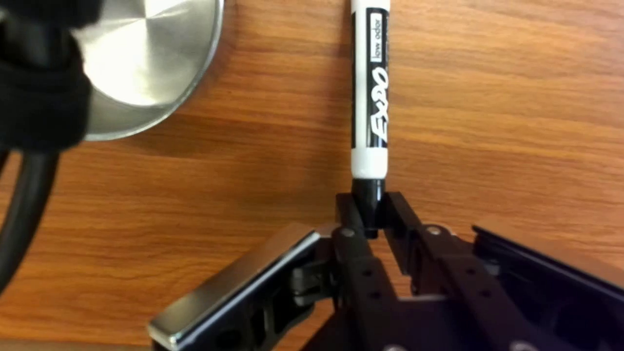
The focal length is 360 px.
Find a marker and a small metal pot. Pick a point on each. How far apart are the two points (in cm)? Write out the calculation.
Marker: pixel (369, 134), depth ≈ 16.5 cm
Small metal pot: pixel (152, 42), depth ≈ 18.5 cm
Offset in the image plane ≈ 12.0 cm
Depth offset = 18.5 − 16.5 = 2.0 cm
Total distance = √(offset in the image plane² + depth offset²) = √(12.0² + 2.0²) = 12.2 cm
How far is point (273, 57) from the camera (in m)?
0.195
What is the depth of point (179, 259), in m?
0.227
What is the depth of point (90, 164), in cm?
20.6
